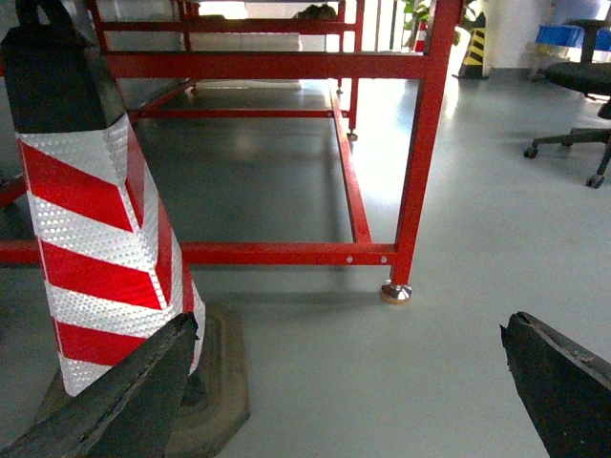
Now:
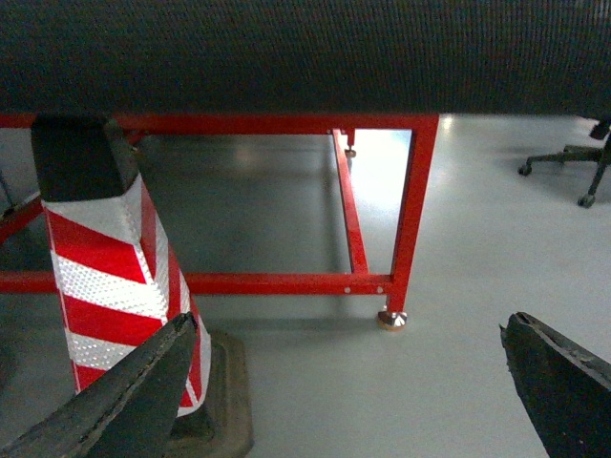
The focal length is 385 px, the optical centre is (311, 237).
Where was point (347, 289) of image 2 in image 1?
[349, 258]
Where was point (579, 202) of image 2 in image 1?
[588, 183]
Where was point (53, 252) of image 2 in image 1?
[30, 192]
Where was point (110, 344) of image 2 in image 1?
[94, 300]
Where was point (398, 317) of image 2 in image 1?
[402, 290]
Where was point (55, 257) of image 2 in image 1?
[32, 198]
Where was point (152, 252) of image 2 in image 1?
[139, 197]
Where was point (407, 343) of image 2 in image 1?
[411, 316]
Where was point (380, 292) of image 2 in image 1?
[384, 262]
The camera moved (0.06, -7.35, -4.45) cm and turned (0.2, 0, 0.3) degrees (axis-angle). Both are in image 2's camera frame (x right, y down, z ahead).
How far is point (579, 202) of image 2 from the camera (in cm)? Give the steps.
Match in image 1: (588, 183)
Lens distortion: small
With the camera's turn undone = (588, 183) rotated by (-0.2, 0, -0.3) degrees = (588, 183)
Disparity in y = 183 - 202 = -19 px
Pixels from centre = 183 - 237 = -54 px
Depth = (focal length * move down - pixels from centre * move ahead) / disparity = (385 * (-7.35) - (-54) * (-4.45)) / (-19) = (-2829.75 - 240.3) / (-19) = -3070.05 / (-19) = 161.6 cm
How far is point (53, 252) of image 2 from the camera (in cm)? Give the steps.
Match in image 1: (30, 192)
Lens distortion: small
With the camera's turn undone = (30, 192) rotated by (-0.2, 0, -0.3) degrees = (30, 195)
Disparity in y = 195 - 252 = -57 px
Pixels from centre = 195 - 237 = -42 px
Depth = (focal length * move down - pixels from centre * move ahead) / disparity = (385 * (-7.35) - (-42) * (-4.45)) / (-57) = (-2829.75 - 186.9) / (-57) = -3016.65 / (-57) = 52.9 cm
